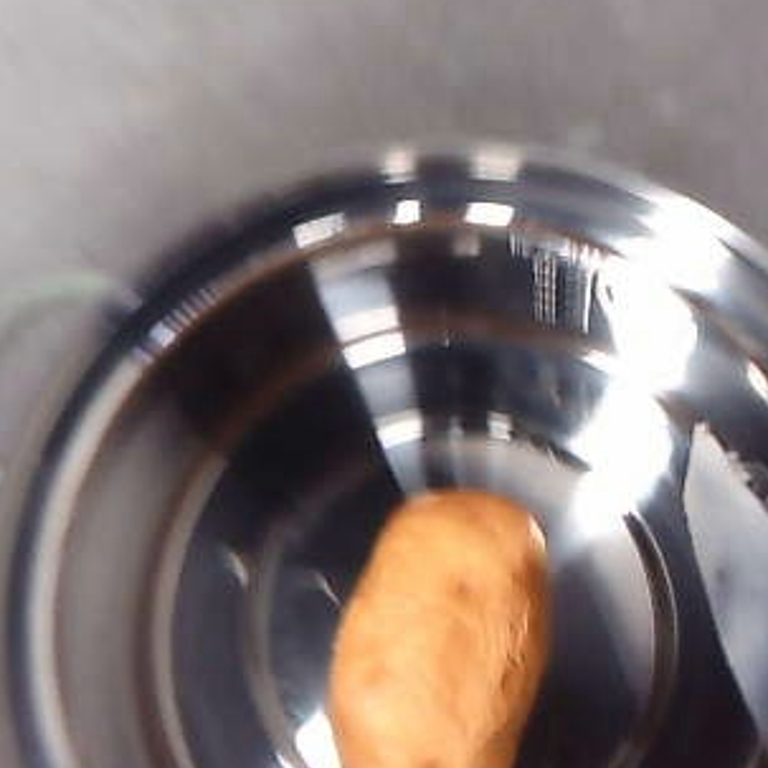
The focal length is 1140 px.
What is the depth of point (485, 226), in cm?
33.7
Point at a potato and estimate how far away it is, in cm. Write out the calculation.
Position in the image: (439, 662)
Edge pixels: (339, 625), (535, 689)
Size in pixels = sqrt((535 - 339)^2 + (689 - 625)^2) = 206 px
Physical size ≈ 5.5 cm
Distance = focal length * physical size / size in pixels = 1140 * 5.5 / 206 = 30.4 cm
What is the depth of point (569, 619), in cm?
36.8
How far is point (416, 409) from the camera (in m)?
0.39
